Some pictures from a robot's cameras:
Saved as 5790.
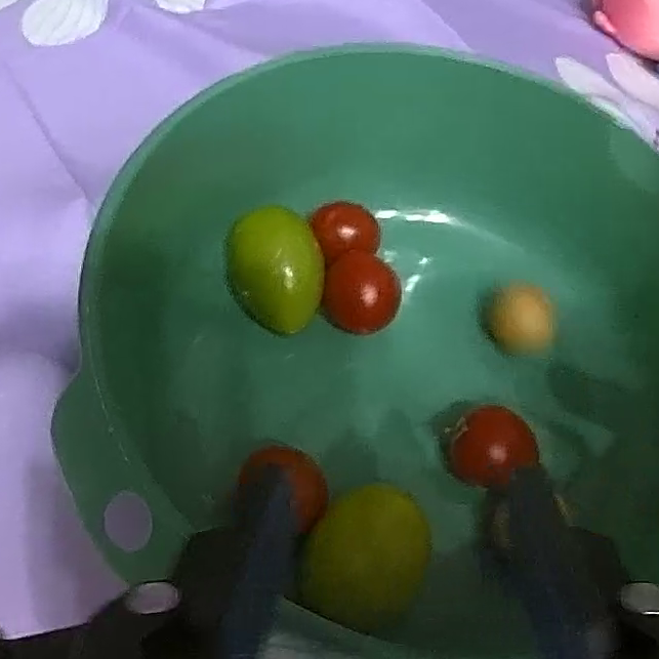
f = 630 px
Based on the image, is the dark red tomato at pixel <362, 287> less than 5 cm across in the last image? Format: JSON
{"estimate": true}
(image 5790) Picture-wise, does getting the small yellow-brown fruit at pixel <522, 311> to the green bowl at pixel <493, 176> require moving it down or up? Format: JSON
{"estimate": "up"}
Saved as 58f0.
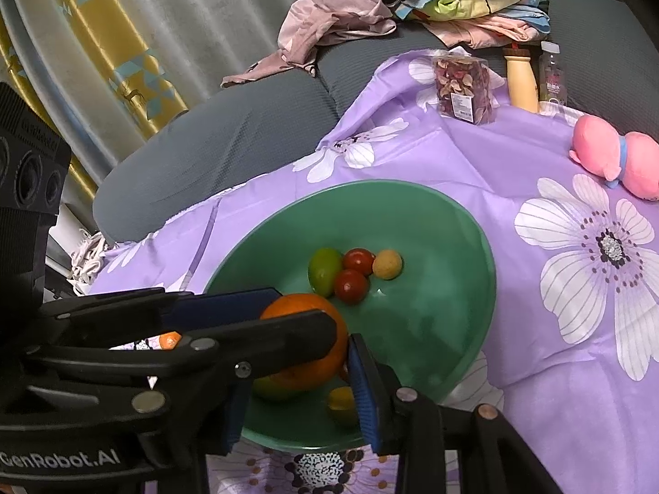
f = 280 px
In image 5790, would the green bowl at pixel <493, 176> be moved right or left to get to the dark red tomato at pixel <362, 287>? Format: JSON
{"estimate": "left"}
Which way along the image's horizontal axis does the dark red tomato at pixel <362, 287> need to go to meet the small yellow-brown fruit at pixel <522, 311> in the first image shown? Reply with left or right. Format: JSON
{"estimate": "right"}
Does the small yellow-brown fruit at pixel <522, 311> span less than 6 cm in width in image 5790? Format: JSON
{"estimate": true}
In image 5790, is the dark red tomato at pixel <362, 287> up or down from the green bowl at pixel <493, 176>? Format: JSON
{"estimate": "down"}
